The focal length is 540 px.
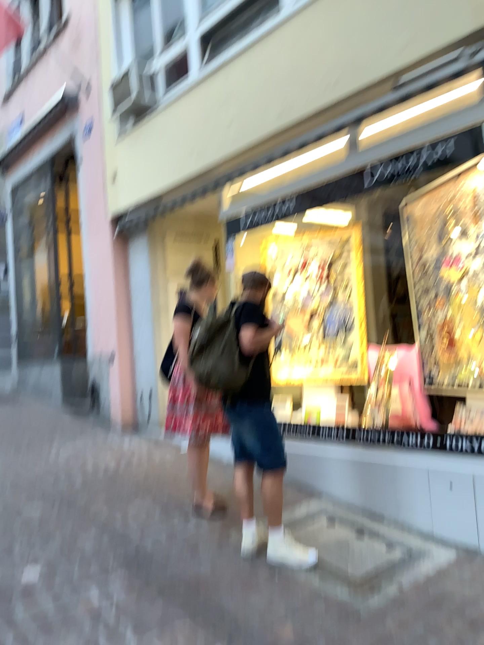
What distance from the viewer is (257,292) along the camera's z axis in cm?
311

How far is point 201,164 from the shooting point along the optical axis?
15.4 ft

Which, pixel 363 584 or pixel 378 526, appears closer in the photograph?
pixel 363 584

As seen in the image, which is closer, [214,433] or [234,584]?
[234,584]

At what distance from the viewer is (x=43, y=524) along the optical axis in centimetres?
319

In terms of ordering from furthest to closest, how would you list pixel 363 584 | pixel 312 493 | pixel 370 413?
pixel 370 413
pixel 312 493
pixel 363 584

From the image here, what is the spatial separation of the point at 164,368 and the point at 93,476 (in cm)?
102

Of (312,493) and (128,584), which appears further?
(312,493)

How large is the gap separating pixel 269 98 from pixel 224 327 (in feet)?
6.58

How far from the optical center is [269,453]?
3.06 metres

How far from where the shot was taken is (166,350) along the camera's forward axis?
12.2 feet

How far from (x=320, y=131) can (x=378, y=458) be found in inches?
89.2

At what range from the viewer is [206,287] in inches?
151

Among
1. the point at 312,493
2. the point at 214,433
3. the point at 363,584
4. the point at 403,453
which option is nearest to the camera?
the point at 363,584

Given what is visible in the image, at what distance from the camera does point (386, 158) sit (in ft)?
12.4

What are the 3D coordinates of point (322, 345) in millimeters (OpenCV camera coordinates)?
(730, 266, 4809)

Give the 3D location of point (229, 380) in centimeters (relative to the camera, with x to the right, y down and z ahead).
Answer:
(-7, 37, 306)

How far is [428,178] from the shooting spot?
3.44 metres

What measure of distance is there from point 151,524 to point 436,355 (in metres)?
2.26

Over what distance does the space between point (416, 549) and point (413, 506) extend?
12.0 inches

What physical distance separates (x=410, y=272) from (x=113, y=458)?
2.74 meters

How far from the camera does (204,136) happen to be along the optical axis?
15.3 feet

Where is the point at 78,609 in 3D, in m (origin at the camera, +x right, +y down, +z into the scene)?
(-0.82, 1.48, 2.70)
